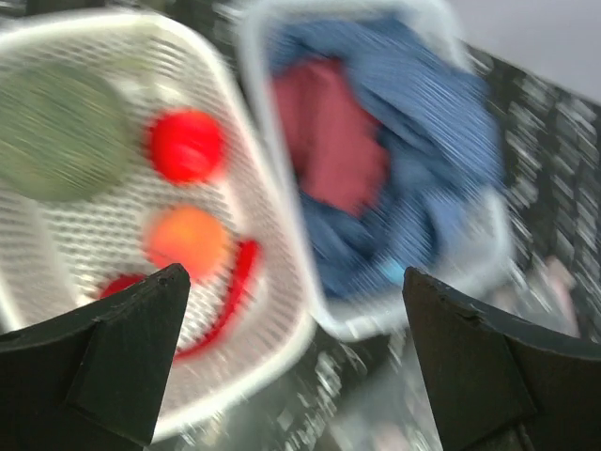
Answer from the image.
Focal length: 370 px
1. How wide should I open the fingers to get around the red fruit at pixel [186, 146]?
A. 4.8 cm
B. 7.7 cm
B. 7.7 cm
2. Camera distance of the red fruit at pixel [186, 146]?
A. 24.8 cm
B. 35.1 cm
B. 35.1 cm
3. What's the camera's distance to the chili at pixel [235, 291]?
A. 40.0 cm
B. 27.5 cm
A. 40.0 cm
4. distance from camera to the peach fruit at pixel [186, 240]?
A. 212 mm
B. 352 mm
B. 352 mm
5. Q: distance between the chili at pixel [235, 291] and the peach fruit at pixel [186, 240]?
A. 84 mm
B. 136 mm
A. 84 mm
